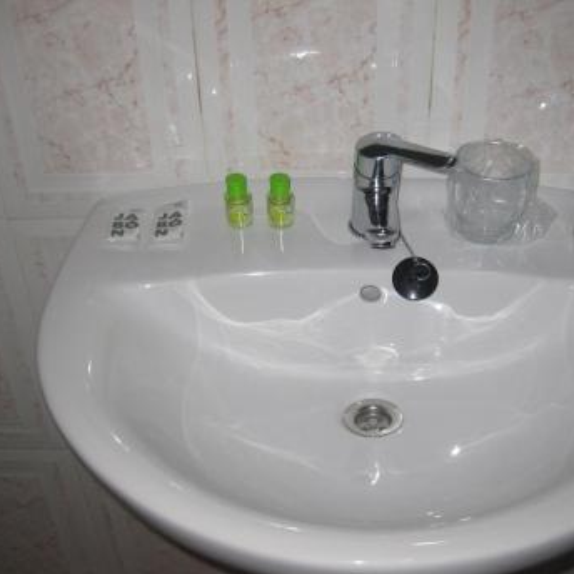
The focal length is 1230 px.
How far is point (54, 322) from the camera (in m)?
1.095
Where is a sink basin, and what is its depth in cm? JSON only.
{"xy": [304, 344], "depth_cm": 118.6}
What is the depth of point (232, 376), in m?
1.167
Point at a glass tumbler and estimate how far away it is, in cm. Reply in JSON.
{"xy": [491, 189], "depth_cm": 118.9}
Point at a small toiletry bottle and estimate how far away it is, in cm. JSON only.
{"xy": [281, 201], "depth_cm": 118.7}
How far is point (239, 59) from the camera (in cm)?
119.8
